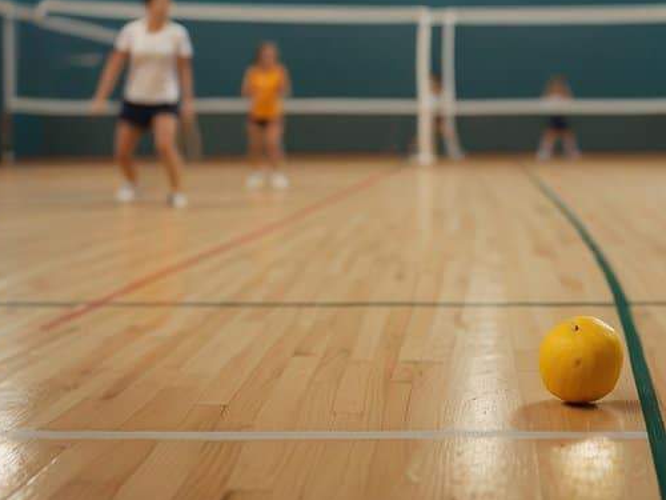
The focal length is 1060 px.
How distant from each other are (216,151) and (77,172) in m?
5.35

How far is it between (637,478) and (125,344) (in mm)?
1482

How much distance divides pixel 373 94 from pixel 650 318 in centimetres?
1438

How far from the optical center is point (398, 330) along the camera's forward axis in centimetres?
277

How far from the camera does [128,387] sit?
2226 mm

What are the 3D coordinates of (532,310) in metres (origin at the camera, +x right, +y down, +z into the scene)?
(0.58, 0.17, 3.03)

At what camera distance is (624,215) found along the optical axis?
616cm

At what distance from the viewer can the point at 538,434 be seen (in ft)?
5.84

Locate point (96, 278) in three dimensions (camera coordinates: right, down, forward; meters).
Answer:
(-0.82, 0.09, 3.87)

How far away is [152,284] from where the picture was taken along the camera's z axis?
3694mm

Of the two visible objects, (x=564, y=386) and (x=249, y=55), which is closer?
(x=564, y=386)

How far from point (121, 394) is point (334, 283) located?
157 cm

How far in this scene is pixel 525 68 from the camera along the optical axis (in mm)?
17326

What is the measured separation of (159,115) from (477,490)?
5784mm

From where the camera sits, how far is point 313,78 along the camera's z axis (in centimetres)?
1708

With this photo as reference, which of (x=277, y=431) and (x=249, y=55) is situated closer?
(x=277, y=431)

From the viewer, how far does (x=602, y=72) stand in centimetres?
1715

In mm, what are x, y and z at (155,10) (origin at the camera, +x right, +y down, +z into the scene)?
(-1119, -1537, 6908)

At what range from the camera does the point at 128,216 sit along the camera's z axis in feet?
21.0

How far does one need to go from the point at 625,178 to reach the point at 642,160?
526 cm

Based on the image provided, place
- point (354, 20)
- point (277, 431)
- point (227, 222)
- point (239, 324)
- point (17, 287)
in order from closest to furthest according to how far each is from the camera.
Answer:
point (277, 431) → point (239, 324) → point (17, 287) → point (227, 222) → point (354, 20)

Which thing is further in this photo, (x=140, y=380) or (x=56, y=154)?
(x=56, y=154)

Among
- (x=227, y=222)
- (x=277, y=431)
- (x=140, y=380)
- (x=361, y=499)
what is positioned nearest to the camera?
(x=361, y=499)
